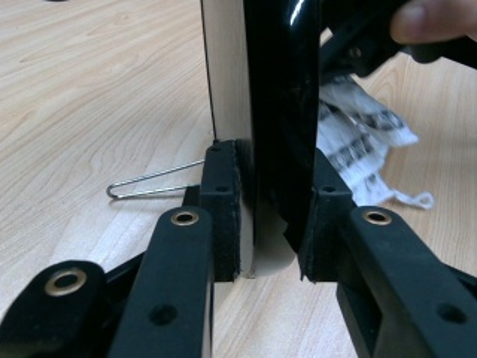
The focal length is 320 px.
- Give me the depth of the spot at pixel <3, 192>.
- 19.6 centimeters
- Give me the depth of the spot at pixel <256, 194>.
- 8.0 centimeters
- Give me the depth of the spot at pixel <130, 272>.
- 7.3 centimeters
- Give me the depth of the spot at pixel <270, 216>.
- 8.3 centimeters
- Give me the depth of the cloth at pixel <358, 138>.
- 21.1 centimeters
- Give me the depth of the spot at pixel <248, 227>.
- 9.1 centimeters
